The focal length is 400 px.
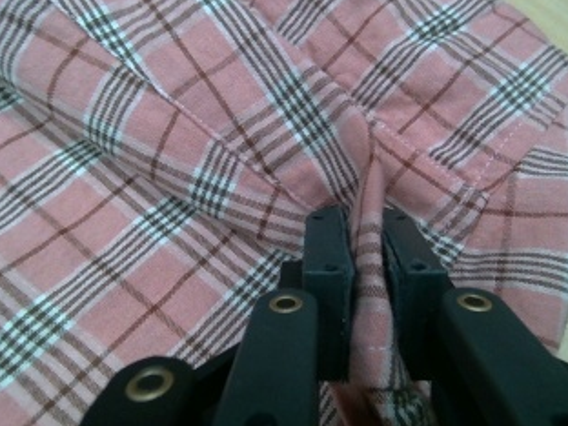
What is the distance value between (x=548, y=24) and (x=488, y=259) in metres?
0.126

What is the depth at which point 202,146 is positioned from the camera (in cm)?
10.0

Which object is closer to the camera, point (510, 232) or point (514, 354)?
point (514, 354)

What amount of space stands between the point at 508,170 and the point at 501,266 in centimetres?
3.6

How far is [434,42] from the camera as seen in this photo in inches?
5.59

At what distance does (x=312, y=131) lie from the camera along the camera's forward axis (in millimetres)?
109

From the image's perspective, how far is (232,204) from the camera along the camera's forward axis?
0.315 feet

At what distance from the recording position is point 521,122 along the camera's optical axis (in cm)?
12.6

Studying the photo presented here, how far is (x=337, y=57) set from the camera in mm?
138

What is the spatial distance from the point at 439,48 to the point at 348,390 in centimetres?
12.2

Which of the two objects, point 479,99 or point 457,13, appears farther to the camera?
point 457,13

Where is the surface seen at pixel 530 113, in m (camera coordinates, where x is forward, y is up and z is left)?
(0.130, 0.034, -0.086)

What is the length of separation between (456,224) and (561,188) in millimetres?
37

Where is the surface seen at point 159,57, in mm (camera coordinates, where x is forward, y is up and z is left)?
(114, 44, 35)

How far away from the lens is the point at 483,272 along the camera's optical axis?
9.3cm

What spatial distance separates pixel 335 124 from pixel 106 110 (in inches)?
2.30

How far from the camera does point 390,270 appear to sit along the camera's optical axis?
0.084 metres

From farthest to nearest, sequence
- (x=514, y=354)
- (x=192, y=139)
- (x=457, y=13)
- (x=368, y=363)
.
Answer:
(x=457, y=13) → (x=192, y=139) → (x=368, y=363) → (x=514, y=354)

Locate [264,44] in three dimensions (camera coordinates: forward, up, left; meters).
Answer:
(0.120, 0.051, 0.006)

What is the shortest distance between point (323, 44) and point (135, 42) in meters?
0.062

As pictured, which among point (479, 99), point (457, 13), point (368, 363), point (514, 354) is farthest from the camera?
point (457, 13)

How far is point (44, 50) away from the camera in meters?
0.106

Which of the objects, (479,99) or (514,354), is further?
(479,99)
